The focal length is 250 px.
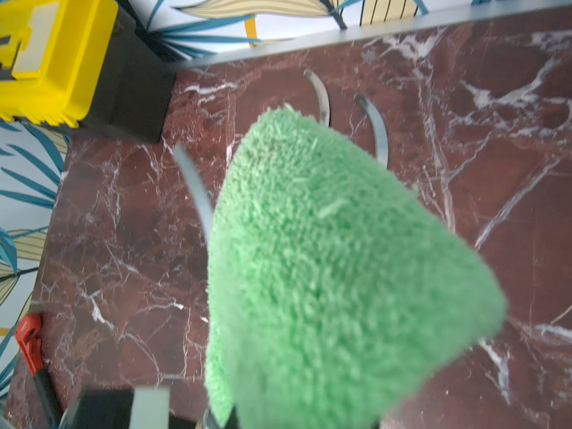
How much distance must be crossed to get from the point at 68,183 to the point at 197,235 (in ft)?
1.31

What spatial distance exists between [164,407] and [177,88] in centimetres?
49.3

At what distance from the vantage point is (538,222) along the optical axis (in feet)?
0.84

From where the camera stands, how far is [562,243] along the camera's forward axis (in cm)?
24.8

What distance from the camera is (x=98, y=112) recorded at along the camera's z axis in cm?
35.7

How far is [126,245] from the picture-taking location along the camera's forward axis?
0.46 metres

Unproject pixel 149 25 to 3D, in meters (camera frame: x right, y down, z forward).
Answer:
(-0.247, -0.318, 0.440)

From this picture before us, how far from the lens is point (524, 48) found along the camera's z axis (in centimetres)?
28.3

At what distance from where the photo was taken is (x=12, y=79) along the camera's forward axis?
0.35 meters

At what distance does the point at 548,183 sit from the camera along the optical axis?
0.26 metres

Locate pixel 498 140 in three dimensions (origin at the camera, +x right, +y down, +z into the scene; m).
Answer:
(0.238, -0.077, 0.279)

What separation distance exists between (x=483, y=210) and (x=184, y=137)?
18.12 inches

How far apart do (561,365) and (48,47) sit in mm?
664

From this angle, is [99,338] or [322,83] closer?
[322,83]

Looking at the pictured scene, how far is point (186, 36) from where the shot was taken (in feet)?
1.48

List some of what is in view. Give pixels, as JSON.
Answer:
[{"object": "rag", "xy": [337, 282]}]

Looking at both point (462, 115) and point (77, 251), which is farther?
point (77, 251)

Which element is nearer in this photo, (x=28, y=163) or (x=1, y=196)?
(x=1, y=196)
